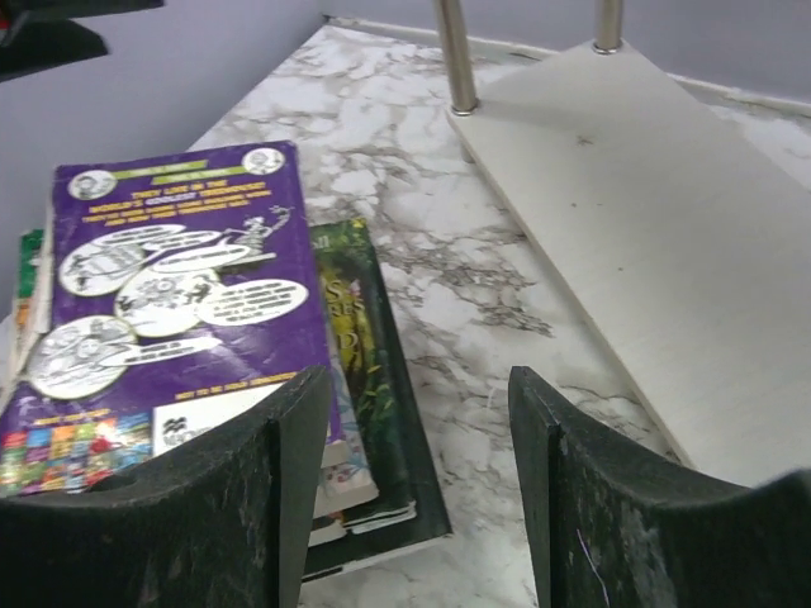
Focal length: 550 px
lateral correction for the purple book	Left.
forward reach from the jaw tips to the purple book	71 mm.
